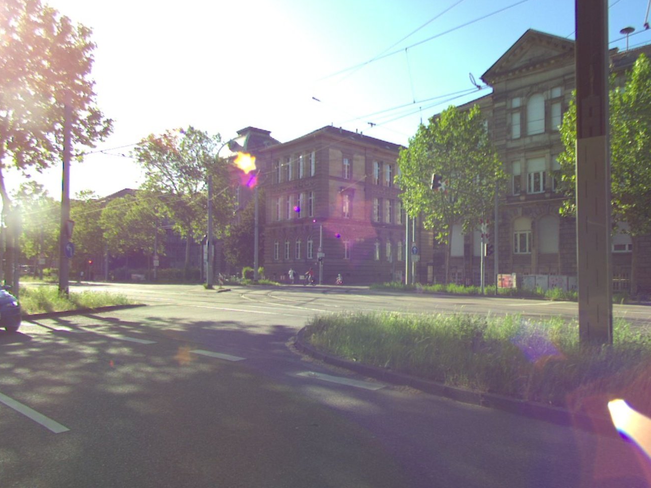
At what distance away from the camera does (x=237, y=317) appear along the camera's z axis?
1505 centimetres

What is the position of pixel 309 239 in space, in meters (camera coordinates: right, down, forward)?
(-1.68, -0.55, 58.17)

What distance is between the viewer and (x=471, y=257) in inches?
1662

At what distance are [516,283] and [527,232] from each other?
7.88 metres

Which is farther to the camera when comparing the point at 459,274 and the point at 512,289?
the point at 459,274

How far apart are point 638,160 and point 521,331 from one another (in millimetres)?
19800

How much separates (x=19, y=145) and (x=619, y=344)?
859 inches

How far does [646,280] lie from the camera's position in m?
31.4

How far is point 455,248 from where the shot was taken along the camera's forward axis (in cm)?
4365

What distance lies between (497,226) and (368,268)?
28943 millimetres

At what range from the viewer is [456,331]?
25.9ft

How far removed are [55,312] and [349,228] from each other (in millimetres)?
43849

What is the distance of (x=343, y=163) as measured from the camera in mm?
59003

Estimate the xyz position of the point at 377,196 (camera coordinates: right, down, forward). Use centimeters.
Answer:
(652, -570, 6258)

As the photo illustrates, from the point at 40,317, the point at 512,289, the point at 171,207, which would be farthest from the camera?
the point at 171,207

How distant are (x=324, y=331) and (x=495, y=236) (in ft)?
105

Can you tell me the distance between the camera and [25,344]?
10.6m

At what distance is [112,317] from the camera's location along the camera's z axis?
1667 cm

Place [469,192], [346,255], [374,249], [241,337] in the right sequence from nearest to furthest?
[241,337]
[469,192]
[346,255]
[374,249]

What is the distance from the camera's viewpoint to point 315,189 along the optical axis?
57125mm

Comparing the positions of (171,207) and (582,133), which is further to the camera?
(171,207)

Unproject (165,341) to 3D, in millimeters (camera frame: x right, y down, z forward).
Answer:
(-3256, 1962, 10692)

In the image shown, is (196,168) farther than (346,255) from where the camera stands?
No
